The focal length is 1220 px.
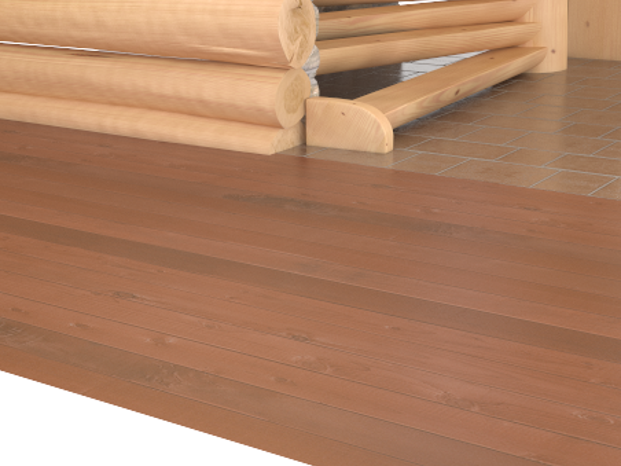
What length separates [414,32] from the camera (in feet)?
28.0

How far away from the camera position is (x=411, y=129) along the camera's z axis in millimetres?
7441

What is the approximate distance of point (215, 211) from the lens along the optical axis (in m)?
5.72

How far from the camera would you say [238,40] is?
676 centimetres

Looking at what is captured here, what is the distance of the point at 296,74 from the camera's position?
6887 mm

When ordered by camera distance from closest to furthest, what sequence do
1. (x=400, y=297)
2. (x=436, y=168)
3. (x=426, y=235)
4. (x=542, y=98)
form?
(x=400, y=297) < (x=426, y=235) < (x=436, y=168) < (x=542, y=98)

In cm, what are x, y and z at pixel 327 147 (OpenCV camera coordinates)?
(10, -49, 699)

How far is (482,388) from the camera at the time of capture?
3.75 m

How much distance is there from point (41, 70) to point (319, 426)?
483cm

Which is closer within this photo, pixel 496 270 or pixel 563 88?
pixel 496 270

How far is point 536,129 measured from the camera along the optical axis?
740 centimetres

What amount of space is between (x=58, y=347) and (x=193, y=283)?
2.50 feet

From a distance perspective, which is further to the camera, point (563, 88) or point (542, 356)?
point (563, 88)

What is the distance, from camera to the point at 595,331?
4196mm

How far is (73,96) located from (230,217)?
2477 millimetres

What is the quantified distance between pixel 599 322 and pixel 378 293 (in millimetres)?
814

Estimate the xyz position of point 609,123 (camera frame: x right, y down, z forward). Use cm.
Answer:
(183, -67, 757)

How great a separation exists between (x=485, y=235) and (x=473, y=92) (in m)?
3.14

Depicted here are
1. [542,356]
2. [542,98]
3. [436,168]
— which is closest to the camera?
[542,356]

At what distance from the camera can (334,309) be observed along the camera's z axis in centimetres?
442

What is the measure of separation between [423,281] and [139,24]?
3137mm

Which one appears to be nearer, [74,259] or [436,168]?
[74,259]

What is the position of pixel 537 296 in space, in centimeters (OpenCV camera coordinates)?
(84, 23, 455)
